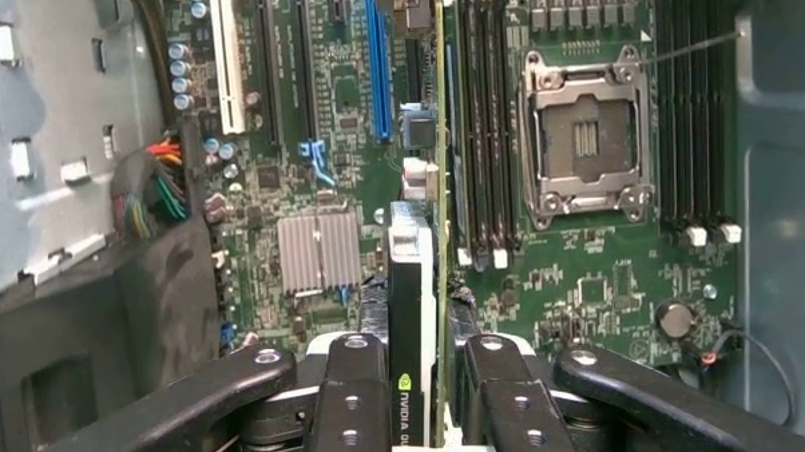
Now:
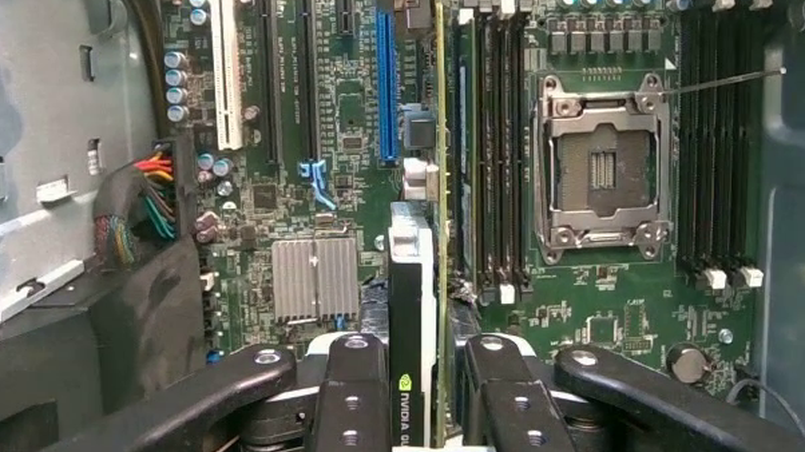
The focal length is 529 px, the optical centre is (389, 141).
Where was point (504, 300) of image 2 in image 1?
[498, 264]
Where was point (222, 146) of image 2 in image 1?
[227, 131]
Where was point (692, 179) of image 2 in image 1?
[671, 144]
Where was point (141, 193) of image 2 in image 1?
[153, 175]
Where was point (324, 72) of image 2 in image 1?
[319, 58]
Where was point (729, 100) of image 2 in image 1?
[703, 68]
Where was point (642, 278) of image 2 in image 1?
[628, 240]
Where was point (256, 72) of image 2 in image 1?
[255, 60]
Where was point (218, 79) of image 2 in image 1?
[220, 68]
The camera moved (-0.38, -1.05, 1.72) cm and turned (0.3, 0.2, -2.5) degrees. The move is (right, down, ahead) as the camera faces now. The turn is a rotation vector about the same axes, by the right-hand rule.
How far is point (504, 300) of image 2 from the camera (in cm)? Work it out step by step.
In image 1: (498, 264)
Lens distortion: small
Without the rotation = (498, 264) rotated by (-0.3, -0.2, 2.5) degrees = (491, 271)
Parallax in y = 271 - 300 = -29 px
Pixels from centre = 271 - 141 = 130 px
Depth = (focal length × move down - pixels from centre × move ahead) / parallax = (529 × (-1.05) - 130 × 1.72) / (-29) = (-555.45 - 223.6) / (-29) = -779.05 / (-29) = 26.9 cm
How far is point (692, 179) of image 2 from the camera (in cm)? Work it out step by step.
In image 1: (671, 144)
Lens distortion: small
Without the rotation = (671, 144) rotated by (-0.3, -0.2, 2.5) degrees = (668, 159)
Parallax in x = 668 - 692 = -24 px
Pixels from centre = 668 - 389 = 279 px
Depth = (focal length × move right - pixels from centre × move ahead) / parallax = (529 × (-0.38) - 279 × 1.72) / (-24) = (-201.02 - 479.88) / (-24) = -680.9 / (-24) = 28.4 cm
